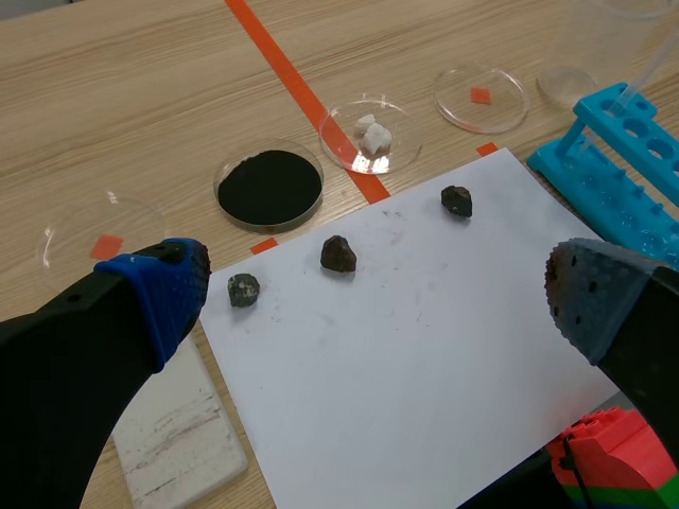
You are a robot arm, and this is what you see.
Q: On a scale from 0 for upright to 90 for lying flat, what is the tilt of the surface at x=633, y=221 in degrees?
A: About 88 degrees
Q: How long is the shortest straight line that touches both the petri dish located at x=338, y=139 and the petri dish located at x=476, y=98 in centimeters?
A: About 3.2 centimetres
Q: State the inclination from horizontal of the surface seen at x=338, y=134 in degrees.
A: About 0 degrees
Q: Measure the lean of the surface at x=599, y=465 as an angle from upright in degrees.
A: About 6 degrees
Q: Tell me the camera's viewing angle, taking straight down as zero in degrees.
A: About 30 degrees
